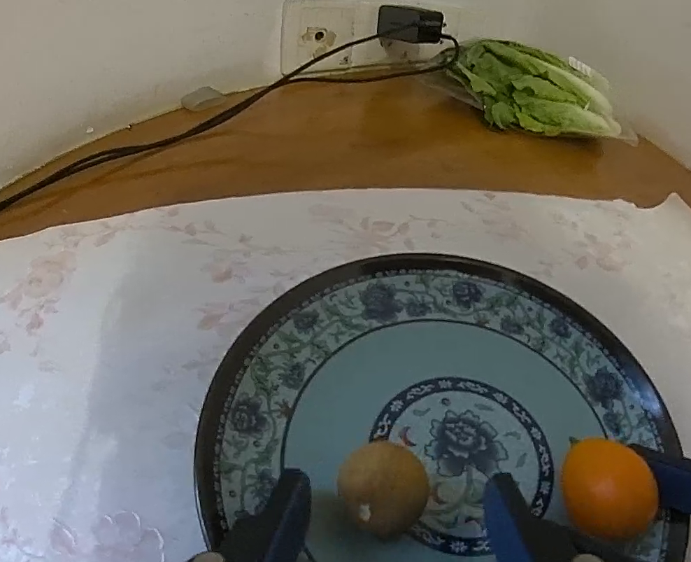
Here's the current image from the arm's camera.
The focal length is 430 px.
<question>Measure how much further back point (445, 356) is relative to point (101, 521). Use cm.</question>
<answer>5.4 cm</answer>
